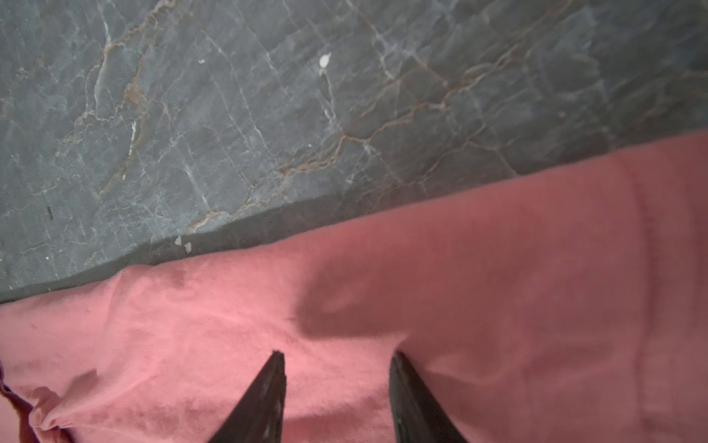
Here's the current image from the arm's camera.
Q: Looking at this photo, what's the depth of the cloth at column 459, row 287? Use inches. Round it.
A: 3 inches
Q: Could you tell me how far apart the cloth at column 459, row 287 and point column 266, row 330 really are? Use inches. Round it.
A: 3 inches
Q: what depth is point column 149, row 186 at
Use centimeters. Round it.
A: 13 centimeters
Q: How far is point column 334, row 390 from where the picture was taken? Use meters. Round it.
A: 0.10 meters
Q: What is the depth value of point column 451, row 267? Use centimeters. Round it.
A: 8 centimeters
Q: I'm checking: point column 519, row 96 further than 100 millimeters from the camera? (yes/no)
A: No
